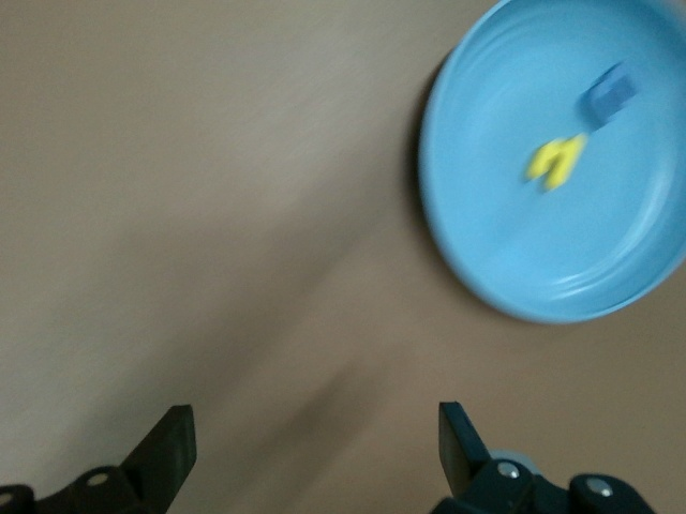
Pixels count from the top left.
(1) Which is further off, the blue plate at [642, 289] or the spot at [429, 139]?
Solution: the blue plate at [642, 289]
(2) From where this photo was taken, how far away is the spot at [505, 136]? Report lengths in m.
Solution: roughly 0.251 m
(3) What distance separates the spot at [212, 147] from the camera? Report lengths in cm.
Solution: roughly 22.3 cm
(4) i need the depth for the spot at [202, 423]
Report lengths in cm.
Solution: roughly 24.3 cm
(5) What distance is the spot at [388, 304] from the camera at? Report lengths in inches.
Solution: roughly 10.0 in
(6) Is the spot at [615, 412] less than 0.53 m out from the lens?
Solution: yes
